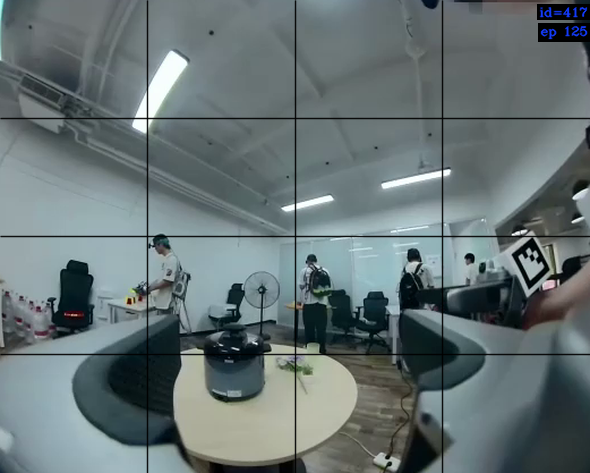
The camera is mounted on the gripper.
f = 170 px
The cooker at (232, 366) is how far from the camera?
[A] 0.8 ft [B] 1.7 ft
B
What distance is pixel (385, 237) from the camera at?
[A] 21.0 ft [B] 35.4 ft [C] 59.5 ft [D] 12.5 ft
D
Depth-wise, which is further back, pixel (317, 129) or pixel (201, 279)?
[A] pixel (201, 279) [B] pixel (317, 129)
A
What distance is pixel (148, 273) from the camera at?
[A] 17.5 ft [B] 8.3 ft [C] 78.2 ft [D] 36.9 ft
B
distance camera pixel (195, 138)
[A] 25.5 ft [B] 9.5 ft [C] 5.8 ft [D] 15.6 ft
B
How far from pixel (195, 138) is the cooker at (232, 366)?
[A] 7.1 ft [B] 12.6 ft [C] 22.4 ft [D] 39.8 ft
B
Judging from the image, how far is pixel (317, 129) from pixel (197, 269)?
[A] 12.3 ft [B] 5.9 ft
A
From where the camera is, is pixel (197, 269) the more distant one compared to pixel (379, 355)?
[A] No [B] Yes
B
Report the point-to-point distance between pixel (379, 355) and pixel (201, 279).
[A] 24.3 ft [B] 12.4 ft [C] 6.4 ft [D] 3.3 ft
B
